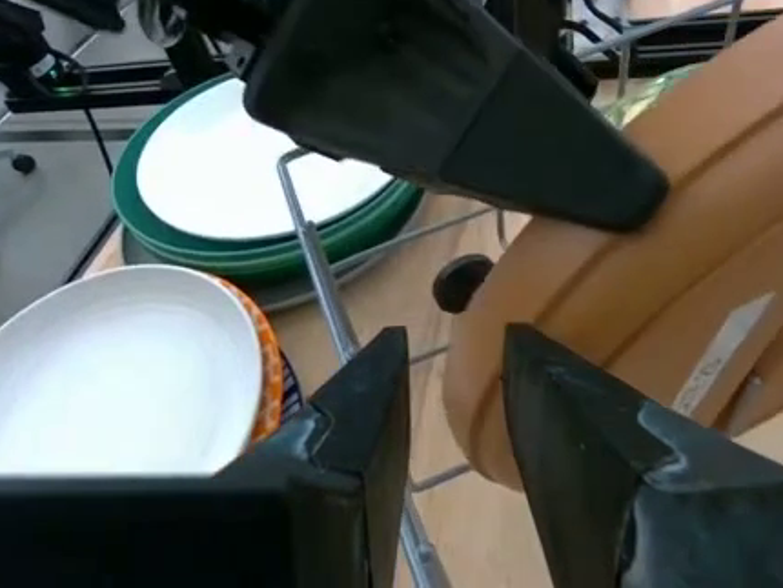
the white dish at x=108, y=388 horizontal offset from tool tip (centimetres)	18.3 to the left
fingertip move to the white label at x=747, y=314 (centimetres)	6.2 to the right; 0.3 up; 1.3 forward
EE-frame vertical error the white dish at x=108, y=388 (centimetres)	14.2 down
